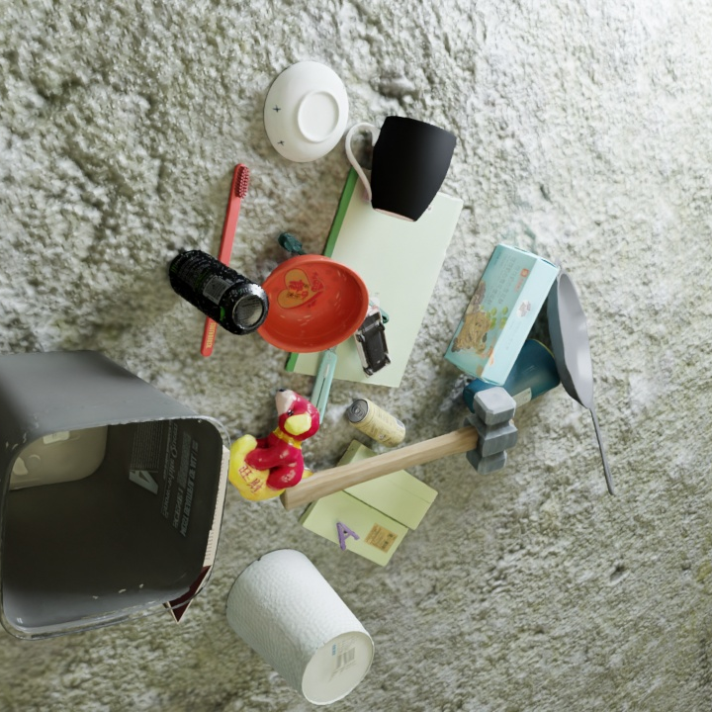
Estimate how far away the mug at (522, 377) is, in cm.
125.7
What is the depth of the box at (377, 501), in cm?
122.7
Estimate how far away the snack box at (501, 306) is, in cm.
119.1
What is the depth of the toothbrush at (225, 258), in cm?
96.3
